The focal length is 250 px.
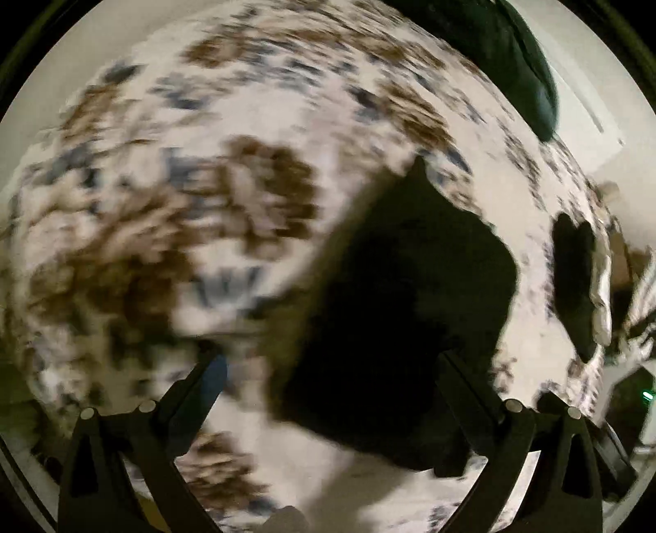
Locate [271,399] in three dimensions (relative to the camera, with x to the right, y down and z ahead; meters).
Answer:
(-0.051, 0.110, 0.196)

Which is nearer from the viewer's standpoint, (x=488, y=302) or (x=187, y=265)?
(x=187, y=265)

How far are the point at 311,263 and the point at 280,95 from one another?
232mm

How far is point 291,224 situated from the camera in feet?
0.766

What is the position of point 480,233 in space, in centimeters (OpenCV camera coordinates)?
(19.4, -5.3, 27.3)

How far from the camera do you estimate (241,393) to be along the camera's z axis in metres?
0.191

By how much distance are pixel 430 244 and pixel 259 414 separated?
24.0 centimetres

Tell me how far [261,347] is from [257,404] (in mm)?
53

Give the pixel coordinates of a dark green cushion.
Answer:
(504, 53)

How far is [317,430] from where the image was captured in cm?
19.9

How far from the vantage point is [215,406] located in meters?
0.184

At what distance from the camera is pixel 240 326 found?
0.667ft

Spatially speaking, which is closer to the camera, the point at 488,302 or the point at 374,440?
the point at 374,440

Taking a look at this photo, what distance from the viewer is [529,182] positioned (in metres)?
0.416

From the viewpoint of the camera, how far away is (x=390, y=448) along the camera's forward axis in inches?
8.22

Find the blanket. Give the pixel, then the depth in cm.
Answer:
(164, 205), 20.1 cm

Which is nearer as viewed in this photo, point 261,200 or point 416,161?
point 261,200

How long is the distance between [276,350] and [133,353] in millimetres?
141

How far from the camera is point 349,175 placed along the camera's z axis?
0.264m
